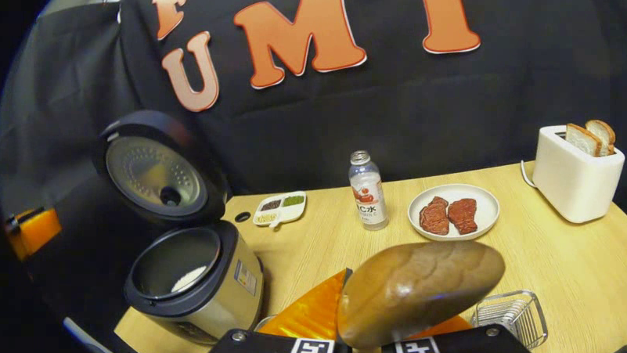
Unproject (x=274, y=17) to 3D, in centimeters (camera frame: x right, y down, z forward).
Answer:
(-13.5, -49.4, 56.8)

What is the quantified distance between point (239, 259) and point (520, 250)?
47.5cm

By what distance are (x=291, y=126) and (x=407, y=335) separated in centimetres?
72.5

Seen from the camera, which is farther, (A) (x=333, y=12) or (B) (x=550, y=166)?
(A) (x=333, y=12)

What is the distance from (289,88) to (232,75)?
0.662 ft

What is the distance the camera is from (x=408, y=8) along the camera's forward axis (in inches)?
18.15

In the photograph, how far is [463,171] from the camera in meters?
0.651

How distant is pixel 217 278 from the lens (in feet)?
0.972

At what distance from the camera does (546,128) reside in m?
0.369

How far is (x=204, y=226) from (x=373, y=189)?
0.332 meters

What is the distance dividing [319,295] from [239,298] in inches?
10.84

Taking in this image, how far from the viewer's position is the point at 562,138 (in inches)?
12.92

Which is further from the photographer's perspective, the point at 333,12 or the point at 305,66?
the point at 305,66

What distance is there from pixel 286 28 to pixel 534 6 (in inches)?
28.18

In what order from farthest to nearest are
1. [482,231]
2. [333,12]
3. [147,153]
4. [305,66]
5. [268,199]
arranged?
[268,199] > [305,66] > [333,12] > [482,231] > [147,153]

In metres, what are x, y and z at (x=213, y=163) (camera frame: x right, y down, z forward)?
(-0.153, -0.020, 0.361)

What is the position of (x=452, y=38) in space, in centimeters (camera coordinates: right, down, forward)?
(33.4, -39.4, 46.9)

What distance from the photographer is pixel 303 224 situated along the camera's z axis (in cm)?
64.4

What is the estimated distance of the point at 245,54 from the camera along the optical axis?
25.79 inches

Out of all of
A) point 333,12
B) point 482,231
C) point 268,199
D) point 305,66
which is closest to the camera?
point 482,231

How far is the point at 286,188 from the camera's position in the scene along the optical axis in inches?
34.77

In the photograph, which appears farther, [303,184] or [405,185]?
[303,184]

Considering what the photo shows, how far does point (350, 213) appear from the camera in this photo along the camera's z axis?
623 mm
